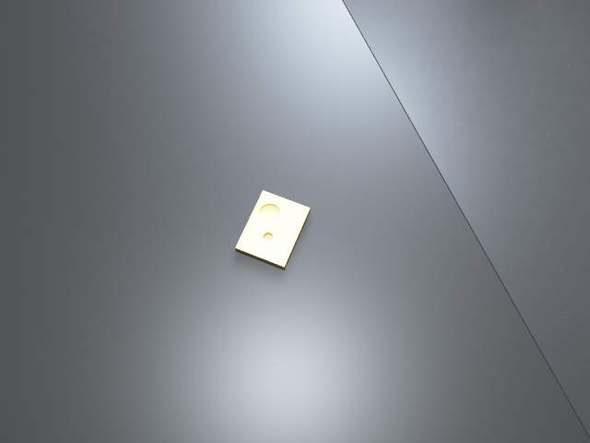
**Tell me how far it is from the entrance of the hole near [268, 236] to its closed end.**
0.006 m

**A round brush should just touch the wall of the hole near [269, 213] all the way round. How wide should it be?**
0.019 m

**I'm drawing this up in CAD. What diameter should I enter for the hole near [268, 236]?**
0.009 m

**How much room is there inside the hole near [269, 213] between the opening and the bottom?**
0.004 m

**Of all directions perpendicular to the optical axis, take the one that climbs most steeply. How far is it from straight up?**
67°

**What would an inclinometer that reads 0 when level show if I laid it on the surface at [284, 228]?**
0°

